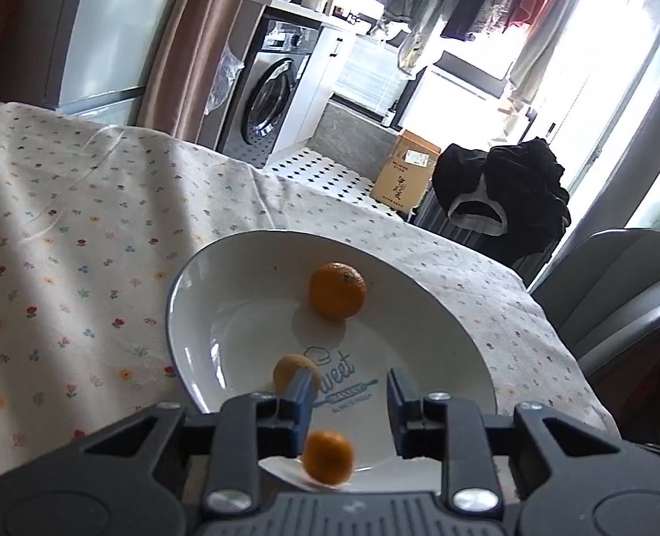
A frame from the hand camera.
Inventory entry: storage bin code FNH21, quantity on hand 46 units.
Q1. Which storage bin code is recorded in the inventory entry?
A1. The recorded storage bin code is FNH21.

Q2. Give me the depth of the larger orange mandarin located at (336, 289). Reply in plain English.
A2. 0.283 meters or so.

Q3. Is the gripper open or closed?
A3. The gripper is open.

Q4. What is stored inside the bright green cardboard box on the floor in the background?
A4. The cardboard box is brown rather than green, and its contents cannot be seen.

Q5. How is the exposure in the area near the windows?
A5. The area near the windows is overexposed, with bright daylight washing out detail.

